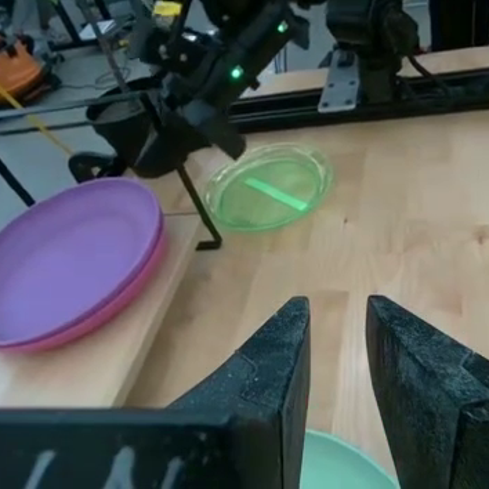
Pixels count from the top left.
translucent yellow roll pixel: Translucent yellow roll not visible.
the teal plate at (339, 463) left-right relation to gripper: Right.
